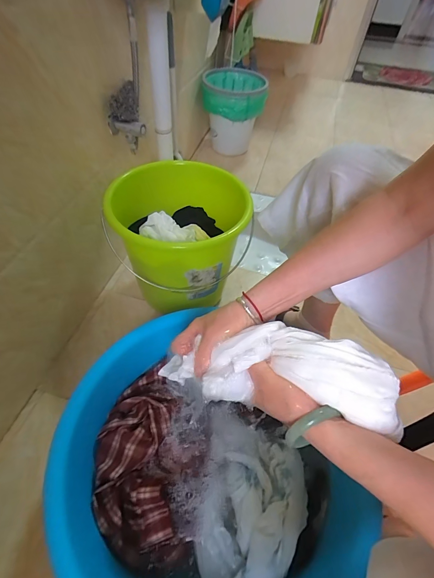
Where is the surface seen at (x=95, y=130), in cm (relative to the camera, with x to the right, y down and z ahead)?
(-26.7, -34.9, 64.5)

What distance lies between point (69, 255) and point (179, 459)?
0.479m

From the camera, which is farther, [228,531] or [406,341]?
[228,531]

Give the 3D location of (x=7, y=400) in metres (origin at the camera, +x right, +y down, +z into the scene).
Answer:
(-0.410, 0.219, 0.575)

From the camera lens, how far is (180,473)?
0.511m

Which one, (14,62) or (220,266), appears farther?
(220,266)

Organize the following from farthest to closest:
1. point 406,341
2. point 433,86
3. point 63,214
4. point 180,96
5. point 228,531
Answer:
point 433,86 → point 180,96 → point 63,214 → point 228,531 → point 406,341

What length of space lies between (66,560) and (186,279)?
1.567 feet

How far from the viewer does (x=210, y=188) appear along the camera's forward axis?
2.399 ft

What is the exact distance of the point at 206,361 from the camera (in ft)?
1.201

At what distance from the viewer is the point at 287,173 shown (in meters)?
1.309

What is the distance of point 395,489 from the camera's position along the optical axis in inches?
9.62

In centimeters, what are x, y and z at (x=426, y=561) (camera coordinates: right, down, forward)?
(18.1, 23.5, 25.3)

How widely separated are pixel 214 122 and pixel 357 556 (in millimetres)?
1309

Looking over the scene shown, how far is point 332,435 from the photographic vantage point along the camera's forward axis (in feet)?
0.942

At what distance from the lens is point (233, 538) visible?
0.469 meters

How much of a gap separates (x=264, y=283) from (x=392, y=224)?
6.28 inches

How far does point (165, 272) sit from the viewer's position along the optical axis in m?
0.615

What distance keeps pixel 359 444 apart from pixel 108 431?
0.415 meters

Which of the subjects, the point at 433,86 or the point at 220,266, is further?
the point at 433,86

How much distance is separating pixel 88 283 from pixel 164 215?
0.276 meters

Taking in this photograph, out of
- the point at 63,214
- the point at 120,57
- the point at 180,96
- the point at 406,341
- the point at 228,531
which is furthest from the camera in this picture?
the point at 180,96

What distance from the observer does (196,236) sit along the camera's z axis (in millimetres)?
637
